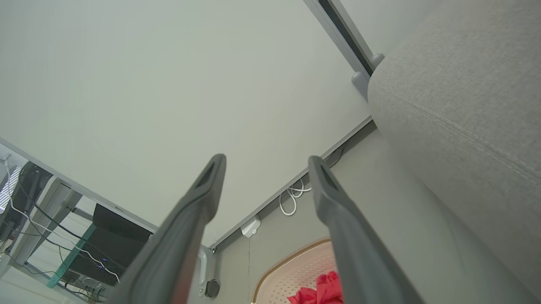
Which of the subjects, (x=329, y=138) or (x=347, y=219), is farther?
(x=329, y=138)

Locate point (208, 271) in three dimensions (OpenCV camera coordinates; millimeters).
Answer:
(-262, 522, 876)

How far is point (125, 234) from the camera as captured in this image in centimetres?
136.7

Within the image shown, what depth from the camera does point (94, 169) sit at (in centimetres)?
70.8

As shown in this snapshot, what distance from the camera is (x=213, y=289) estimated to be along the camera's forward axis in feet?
2.719

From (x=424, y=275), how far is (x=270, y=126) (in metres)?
0.554

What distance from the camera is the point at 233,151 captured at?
28.88 inches

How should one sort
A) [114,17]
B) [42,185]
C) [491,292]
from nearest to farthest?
[491,292] → [114,17] → [42,185]

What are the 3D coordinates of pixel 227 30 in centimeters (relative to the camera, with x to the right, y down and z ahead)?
(-11.3, -32.8, 55.7)

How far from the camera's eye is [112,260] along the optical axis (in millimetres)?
1460

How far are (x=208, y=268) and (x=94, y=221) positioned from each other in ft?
2.860

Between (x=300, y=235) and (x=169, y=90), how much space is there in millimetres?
641

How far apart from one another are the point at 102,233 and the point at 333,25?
1.967 metres

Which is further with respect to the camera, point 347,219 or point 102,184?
point 102,184

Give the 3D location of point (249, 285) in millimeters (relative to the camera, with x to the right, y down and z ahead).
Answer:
(-73, 496, 744)

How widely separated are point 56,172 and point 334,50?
3.385 feet

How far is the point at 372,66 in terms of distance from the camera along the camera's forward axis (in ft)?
2.125

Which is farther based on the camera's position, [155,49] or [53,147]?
[53,147]

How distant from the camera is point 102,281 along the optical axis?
1361 mm

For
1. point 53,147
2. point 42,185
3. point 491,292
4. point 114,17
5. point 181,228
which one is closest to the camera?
point 181,228

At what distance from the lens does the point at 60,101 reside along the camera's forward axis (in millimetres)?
592

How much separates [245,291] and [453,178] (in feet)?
2.476

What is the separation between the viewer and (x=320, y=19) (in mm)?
569
